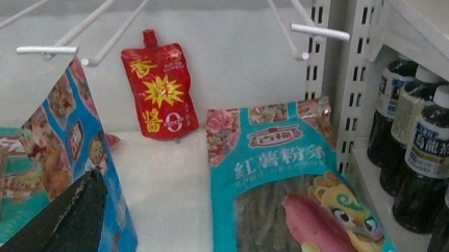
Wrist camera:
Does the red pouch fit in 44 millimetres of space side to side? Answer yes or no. no
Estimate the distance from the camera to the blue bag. 442 millimetres
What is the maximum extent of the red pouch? 177 millimetres
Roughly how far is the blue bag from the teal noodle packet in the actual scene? 205 millimetres
